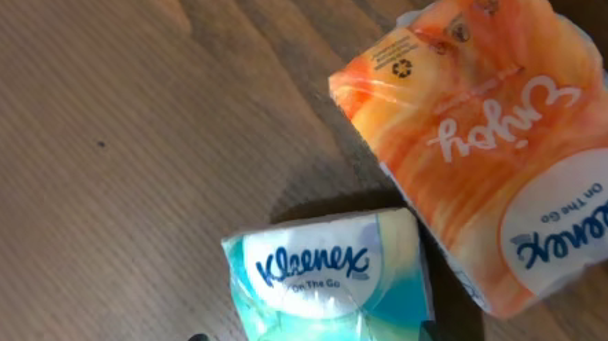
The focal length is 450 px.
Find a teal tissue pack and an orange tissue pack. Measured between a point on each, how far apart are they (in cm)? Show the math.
Teal tissue pack: pixel (341, 337), depth ≈ 11.3 cm
Orange tissue pack: pixel (522, 138), depth ≈ 9.9 cm
Offset in the image plane ≈ 6.2 cm
Depth offset = 11.3 - 9.9 = 1.4 cm
Straight-line distance = √(offset in the image plane² + depth offset²) = √(6.2² + 1.4²) = 6.4 cm
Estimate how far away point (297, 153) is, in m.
0.15
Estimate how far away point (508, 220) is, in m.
0.10
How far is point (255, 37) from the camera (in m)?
0.15
